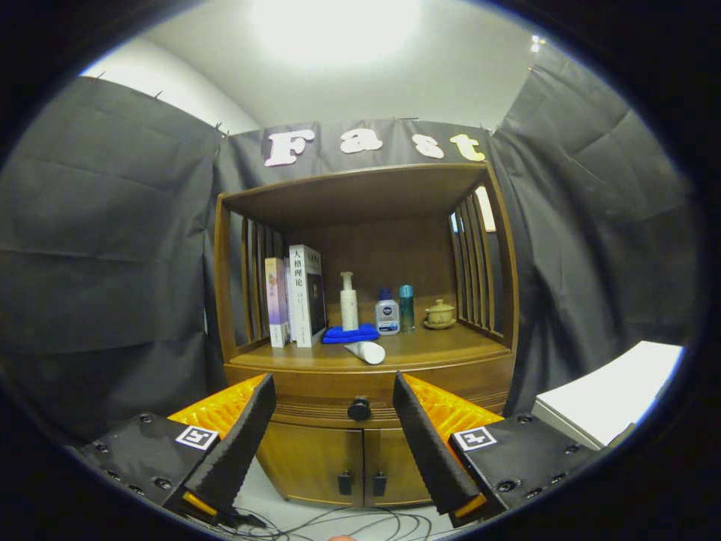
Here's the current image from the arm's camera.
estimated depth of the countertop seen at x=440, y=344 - 47.6 cm.
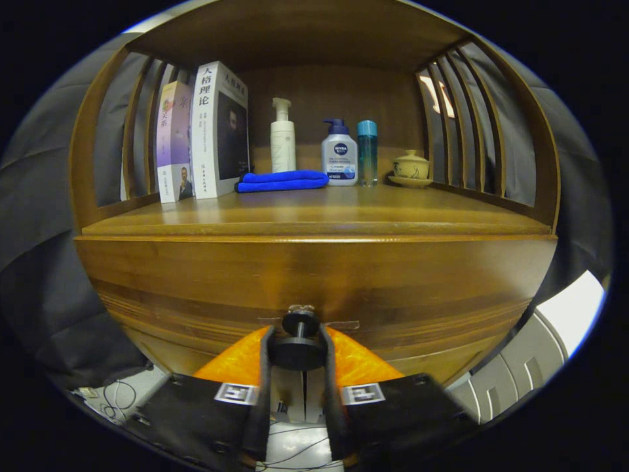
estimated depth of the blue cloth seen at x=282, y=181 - 29.7 cm.
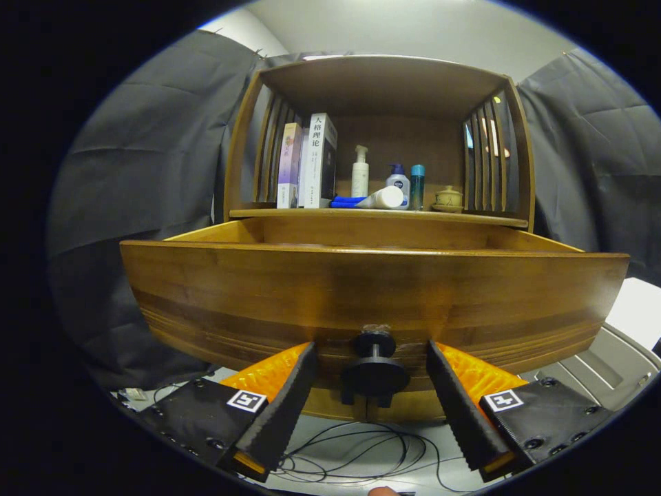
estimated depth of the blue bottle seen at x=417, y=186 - 53.5 cm.
